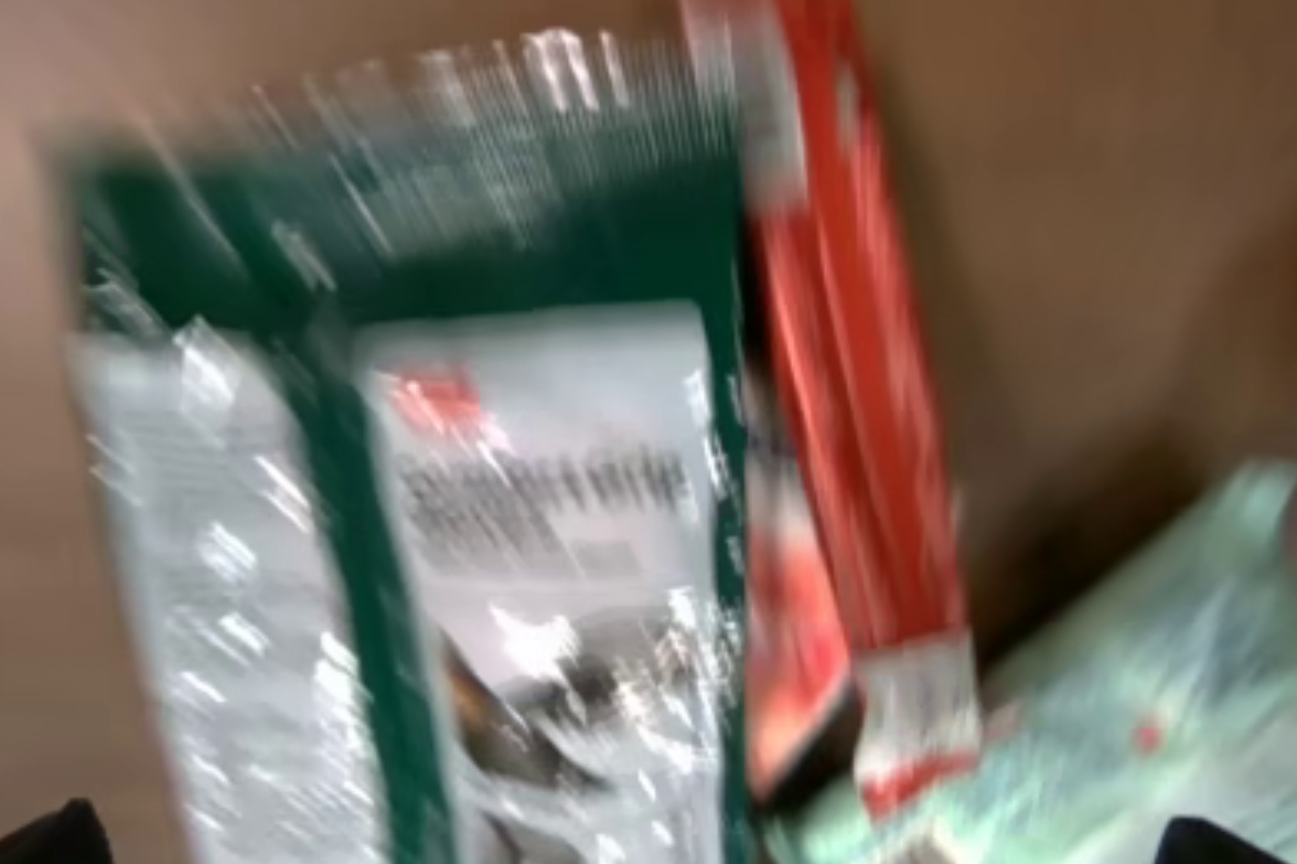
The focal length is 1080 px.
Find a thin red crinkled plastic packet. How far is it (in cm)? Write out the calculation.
Position in the image: (765, 14)
Edges: (779, 397), (924, 364)
Size in the image = √((924 − 779)² + (397 − 364)²) = 149 px
Physical size ≈ 2.7 cm
Distance = focal length × physical size ÷ size in the image = 1080 × 2.7 ÷ 149 = 19.6 cm
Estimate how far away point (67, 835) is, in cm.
8.8
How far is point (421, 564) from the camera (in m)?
0.199
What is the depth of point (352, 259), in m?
0.192
